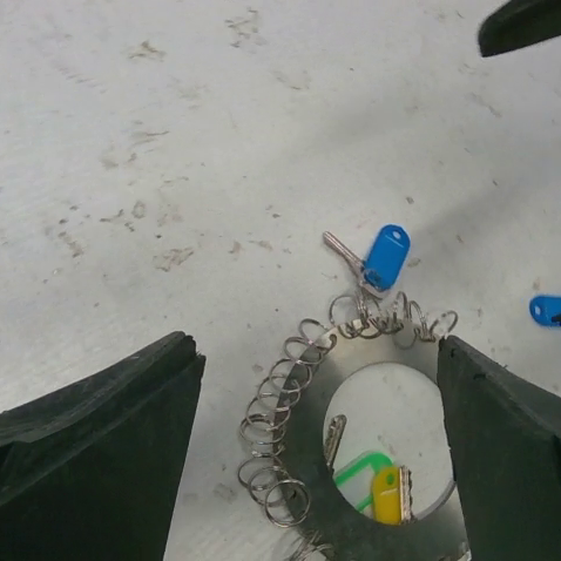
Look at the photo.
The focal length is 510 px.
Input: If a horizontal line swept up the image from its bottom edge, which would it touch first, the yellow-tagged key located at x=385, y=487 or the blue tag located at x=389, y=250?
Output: The yellow-tagged key.
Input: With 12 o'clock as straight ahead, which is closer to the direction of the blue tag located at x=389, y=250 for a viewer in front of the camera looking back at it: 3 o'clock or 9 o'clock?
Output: 9 o'clock.
